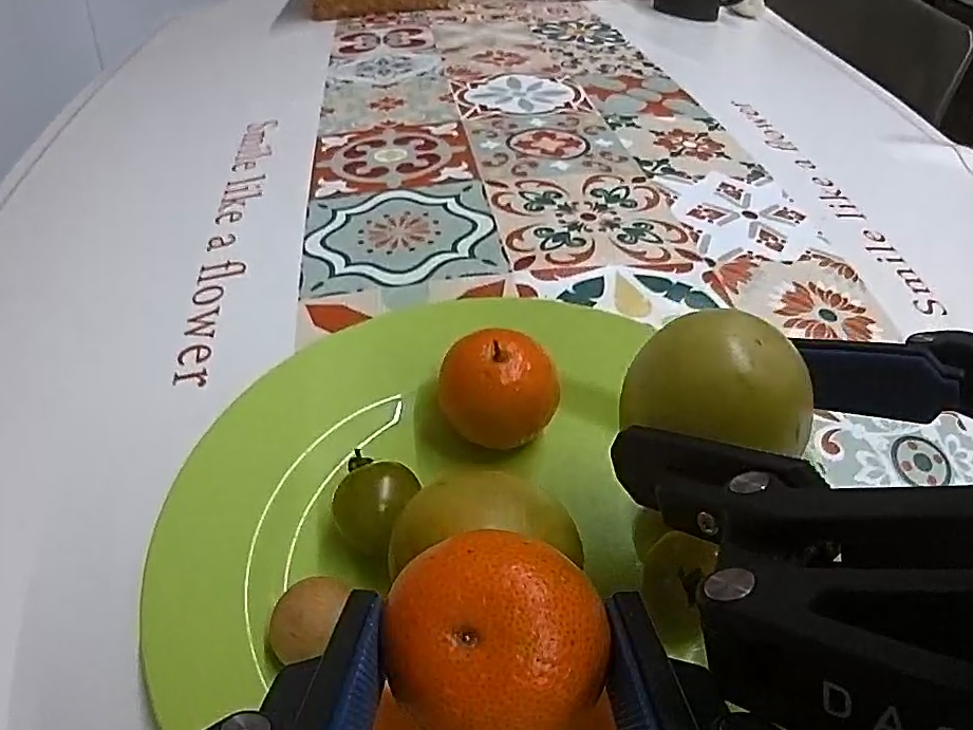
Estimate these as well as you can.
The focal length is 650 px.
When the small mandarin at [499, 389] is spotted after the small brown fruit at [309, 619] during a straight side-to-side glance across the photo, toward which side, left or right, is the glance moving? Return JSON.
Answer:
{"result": "right"}
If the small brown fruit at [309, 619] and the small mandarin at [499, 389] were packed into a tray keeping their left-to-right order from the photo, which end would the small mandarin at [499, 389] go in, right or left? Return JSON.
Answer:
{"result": "right"}
